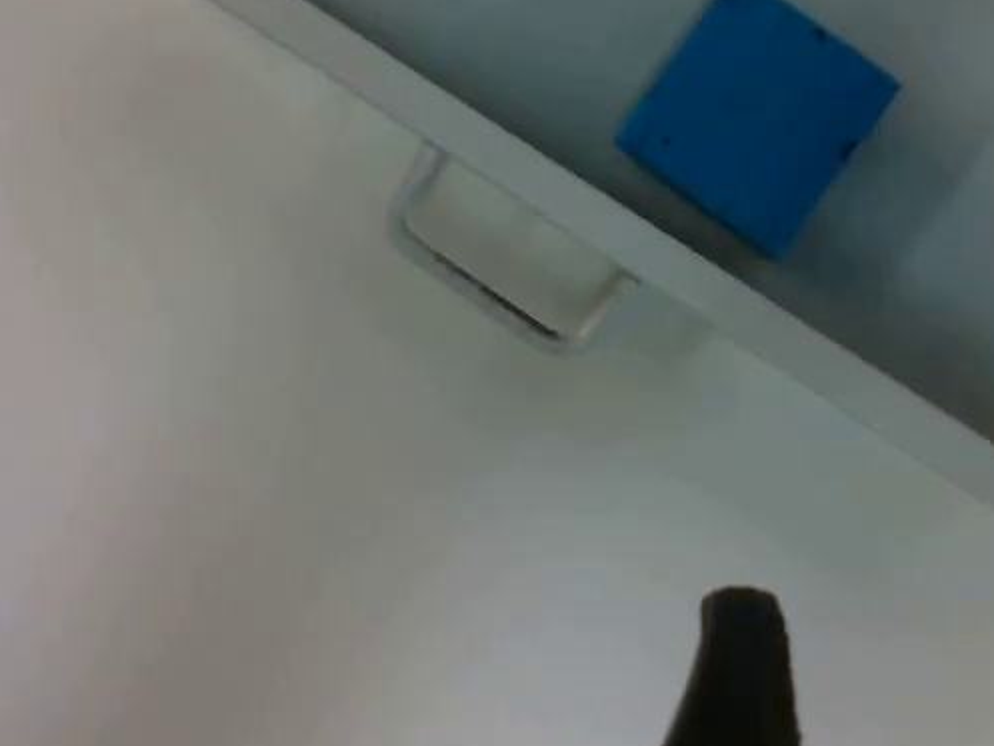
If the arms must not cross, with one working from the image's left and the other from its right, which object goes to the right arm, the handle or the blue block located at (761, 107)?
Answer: the blue block
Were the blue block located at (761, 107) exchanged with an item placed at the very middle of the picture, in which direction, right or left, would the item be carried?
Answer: right
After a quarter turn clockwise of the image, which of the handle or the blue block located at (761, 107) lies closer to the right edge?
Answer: the blue block
